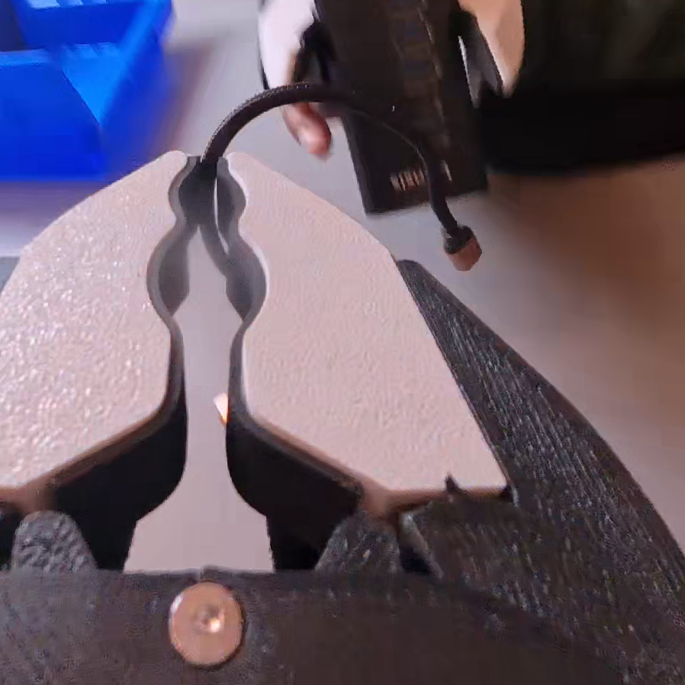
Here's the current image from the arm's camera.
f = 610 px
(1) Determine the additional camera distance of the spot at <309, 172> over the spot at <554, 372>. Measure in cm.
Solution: 8.4 cm
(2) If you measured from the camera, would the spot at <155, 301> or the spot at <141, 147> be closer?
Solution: The spot at <155, 301>
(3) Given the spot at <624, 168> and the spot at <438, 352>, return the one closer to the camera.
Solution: The spot at <438, 352>
